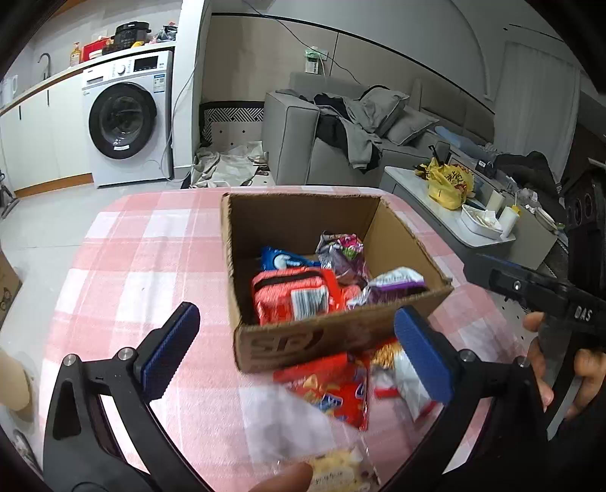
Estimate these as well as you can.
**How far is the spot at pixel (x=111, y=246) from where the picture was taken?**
about 0.35m

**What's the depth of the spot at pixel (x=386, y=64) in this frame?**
about 1.97m

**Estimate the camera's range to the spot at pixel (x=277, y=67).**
about 1.86m

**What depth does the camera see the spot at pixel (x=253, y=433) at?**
about 0.18m

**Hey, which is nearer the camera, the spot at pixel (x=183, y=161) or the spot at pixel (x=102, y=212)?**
the spot at pixel (x=102, y=212)

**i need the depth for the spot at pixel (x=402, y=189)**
about 1.21m

